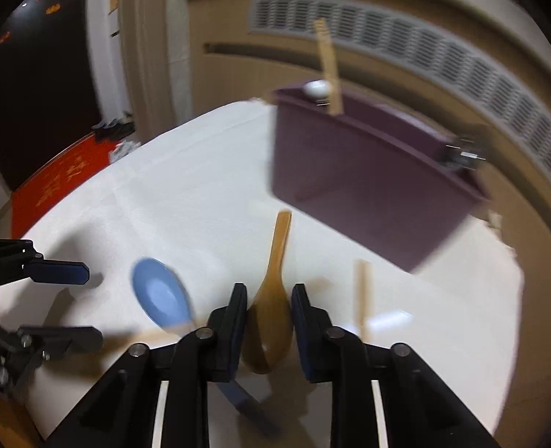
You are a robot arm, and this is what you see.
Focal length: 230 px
Find a wooden spoon. Give the pixel, then the depth in cm.
Answer: 272,312, 11.9cm
How long would a straight line from the spot at 281,417 to the spot at 223,192 be?
Answer: 20.9cm
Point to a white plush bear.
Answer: I can't spot any white plush bear.
